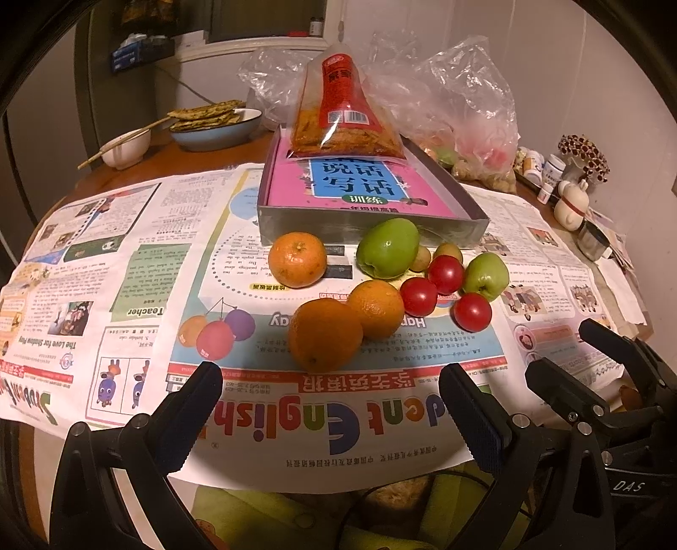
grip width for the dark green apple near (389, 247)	4.0 centimetres
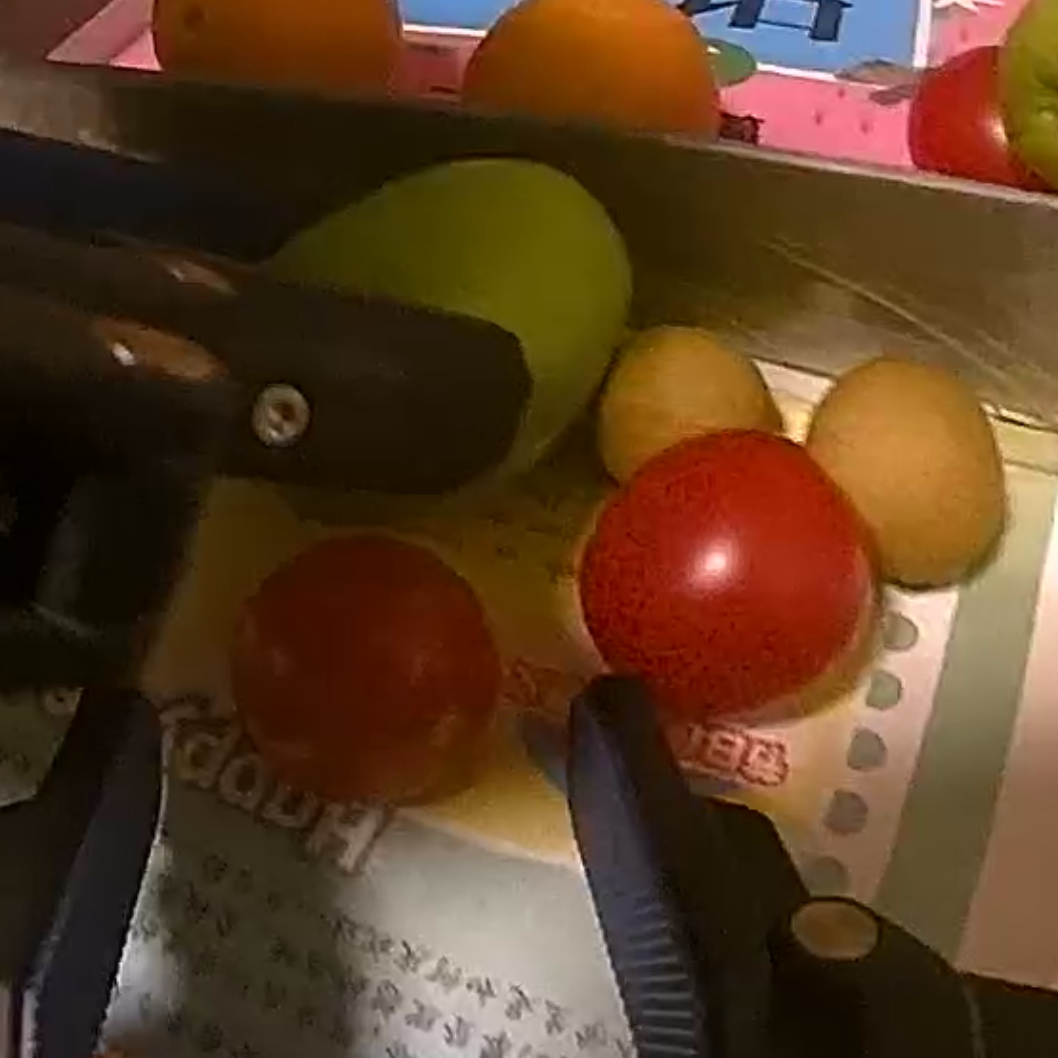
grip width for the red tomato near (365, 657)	2.8 centimetres
